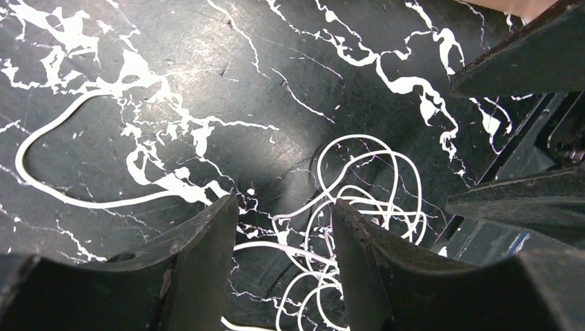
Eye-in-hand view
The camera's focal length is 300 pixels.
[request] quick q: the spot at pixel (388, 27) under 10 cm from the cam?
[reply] no
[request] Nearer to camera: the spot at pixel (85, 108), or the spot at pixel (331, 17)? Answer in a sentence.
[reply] In the comparison between the spot at pixel (85, 108) and the spot at pixel (331, 17), the closer to the camera is the spot at pixel (85, 108).
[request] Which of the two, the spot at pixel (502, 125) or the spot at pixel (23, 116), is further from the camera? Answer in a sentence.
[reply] Checking the spot at pixel (502, 125) against the spot at pixel (23, 116), the farther from the camera turns out to be the spot at pixel (502, 125).
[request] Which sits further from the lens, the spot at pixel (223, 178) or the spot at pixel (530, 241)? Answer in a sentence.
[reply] Of the spot at pixel (530, 241) and the spot at pixel (223, 178), the one farther from the camera is the spot at pixel (530, 241).
